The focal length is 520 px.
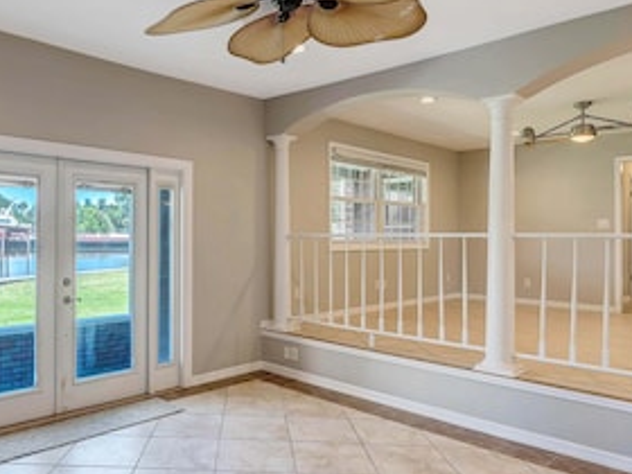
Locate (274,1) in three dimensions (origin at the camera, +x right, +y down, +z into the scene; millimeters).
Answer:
(-194, -930, 2033)

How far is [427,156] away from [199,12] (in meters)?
6.77

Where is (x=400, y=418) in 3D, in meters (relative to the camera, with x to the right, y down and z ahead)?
(0.56, 1.34, 4.01)

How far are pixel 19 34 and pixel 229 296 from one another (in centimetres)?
280

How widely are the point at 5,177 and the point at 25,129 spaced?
37cm

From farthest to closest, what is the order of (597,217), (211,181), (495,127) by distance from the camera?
1. (597,217)
2. (211,181)
3. (495,127)

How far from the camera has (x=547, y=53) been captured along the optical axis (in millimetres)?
3629

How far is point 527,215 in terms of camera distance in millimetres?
8622

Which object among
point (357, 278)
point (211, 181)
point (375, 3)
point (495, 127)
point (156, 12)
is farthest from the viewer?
point (357, 278)

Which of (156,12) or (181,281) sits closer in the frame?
(156,12)

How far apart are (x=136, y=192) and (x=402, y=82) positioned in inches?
92.5

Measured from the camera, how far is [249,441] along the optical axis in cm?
337

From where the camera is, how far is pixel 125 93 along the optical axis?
13.1ft

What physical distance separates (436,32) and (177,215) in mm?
2477

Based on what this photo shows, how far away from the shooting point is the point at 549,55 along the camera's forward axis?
11.9ft

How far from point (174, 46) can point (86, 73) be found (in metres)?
0.74

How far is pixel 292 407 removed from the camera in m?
4.11

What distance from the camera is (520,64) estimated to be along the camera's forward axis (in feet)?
12.3

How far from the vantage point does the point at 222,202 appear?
15.8 feet

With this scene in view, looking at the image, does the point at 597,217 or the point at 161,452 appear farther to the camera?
the point at 597,217

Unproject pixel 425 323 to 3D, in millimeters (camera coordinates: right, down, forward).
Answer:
(1143, 995, 6264)

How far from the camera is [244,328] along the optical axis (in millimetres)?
5026

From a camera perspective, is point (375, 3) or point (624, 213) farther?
point (624, 213)
